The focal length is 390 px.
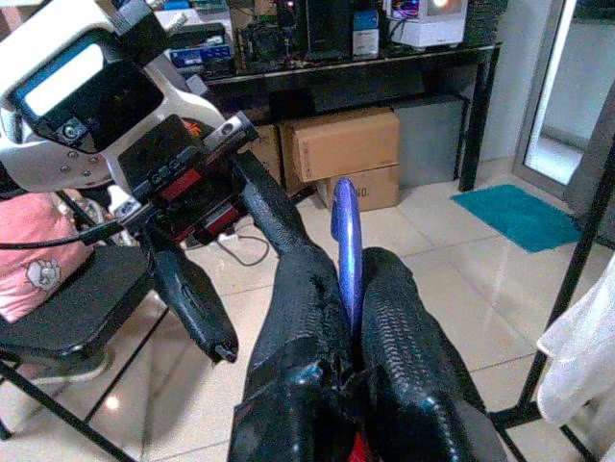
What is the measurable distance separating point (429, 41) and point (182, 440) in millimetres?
1453

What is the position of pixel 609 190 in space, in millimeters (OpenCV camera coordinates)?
(500, -63, 641)

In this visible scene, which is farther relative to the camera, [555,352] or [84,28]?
[555,352]

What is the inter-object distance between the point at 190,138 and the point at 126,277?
2.783ft

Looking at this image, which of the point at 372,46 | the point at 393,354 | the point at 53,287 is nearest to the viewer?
the point at 393,354

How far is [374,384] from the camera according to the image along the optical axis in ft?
0.203

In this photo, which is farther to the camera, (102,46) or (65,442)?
(65,442)

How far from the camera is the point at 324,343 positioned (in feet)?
0.203

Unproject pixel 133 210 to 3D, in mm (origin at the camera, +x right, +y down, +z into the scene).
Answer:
(-74, -8, 163)

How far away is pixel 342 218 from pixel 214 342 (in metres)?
0.076

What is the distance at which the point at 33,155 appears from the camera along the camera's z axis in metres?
0.180

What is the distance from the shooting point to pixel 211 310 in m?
0.145

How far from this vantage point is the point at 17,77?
127 millimetres

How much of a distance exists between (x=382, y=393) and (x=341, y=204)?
4.1cm

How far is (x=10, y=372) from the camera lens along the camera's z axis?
2.771ft

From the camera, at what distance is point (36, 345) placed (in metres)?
0.788

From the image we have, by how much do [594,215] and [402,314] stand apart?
779 mm

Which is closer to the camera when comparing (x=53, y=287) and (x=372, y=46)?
(x=53, y=287)

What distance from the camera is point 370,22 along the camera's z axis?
1.390 metres

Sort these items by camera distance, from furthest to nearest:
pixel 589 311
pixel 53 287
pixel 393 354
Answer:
1. pixel 53 287
2. pixel 589 311
3. pixel 393 354

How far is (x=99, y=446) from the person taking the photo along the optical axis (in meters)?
0.863

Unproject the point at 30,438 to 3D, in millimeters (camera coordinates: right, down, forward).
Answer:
(-717, 539, 994)
